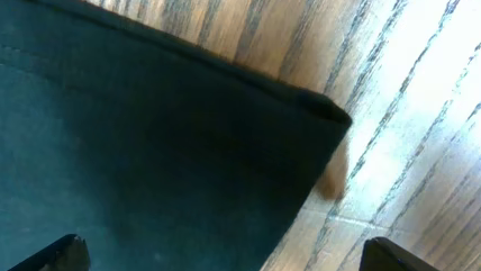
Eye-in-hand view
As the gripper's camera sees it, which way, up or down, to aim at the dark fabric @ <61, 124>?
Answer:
Up.
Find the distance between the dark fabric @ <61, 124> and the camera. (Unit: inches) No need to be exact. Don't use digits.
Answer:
Four inches.
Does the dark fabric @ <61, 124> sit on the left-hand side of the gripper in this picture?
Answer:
Yes.
